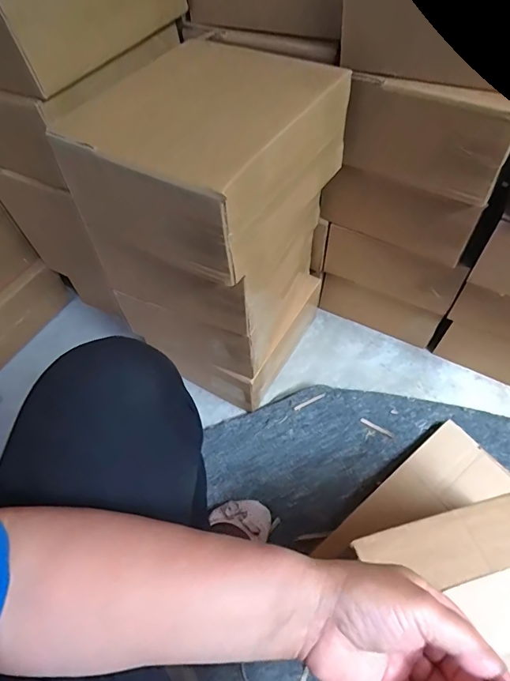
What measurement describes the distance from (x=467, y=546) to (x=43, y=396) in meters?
0.420

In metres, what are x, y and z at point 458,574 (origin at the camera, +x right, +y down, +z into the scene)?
(0.196, 0.226, 0.425)

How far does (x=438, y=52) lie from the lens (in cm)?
132.2

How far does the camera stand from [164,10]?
2.585 ft

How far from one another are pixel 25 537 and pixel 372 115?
572 millimetres

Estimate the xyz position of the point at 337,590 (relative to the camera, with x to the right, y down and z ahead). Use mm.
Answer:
(50, 152, 268)

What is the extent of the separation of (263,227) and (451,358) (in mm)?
554

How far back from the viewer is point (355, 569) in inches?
11.08

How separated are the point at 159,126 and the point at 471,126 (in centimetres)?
35.3

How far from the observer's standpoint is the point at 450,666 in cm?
29.2

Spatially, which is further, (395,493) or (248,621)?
(395,493)

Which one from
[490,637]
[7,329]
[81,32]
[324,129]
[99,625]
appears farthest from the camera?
[7,329]

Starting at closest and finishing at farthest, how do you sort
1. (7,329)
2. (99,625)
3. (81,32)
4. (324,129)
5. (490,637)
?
(99,625)
(490,637)
(324,129)
(81,32)
(7,329)

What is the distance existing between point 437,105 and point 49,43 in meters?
0.484

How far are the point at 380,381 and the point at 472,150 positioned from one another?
0.450 metres

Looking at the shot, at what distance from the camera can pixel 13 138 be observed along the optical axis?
0.664 meters

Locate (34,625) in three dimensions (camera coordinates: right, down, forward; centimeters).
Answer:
(-12.8, 16.5, 25.6)

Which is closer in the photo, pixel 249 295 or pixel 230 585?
pixel 230 585

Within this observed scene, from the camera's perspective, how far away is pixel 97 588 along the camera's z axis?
0.258 meters

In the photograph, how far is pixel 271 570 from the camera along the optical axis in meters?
0.278

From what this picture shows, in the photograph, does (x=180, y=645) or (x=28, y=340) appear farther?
(x=28, y=340)

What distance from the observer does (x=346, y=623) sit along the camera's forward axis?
0.263 m

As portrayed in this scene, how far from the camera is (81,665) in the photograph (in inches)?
10.65
